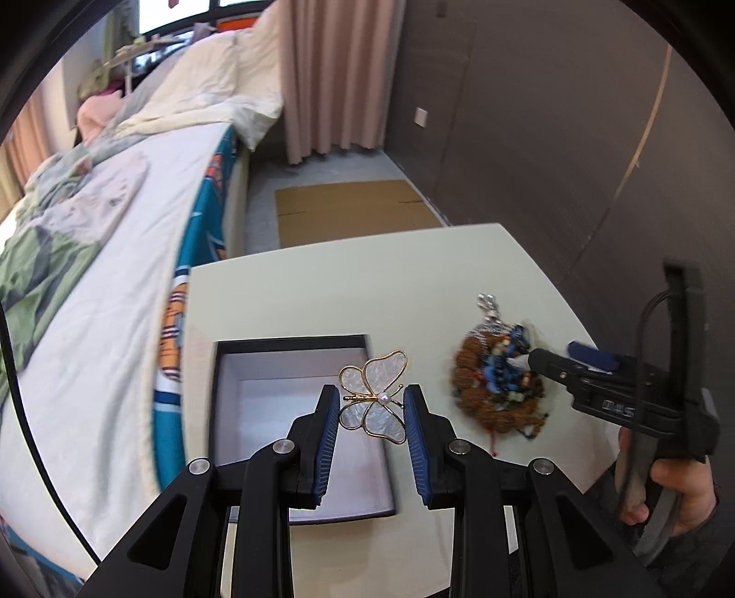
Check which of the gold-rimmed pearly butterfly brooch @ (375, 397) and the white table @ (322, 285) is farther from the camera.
Probably the white table.
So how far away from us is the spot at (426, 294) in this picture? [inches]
About 11.6 in.
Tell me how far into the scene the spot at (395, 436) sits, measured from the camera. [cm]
I'd say 13.0 cm.
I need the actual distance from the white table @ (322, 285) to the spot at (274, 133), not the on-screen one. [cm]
Roughly 143.4 cm in a straight line.
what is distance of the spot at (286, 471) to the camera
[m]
The depth is 0.068 m.
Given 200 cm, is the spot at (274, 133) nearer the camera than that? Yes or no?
yes
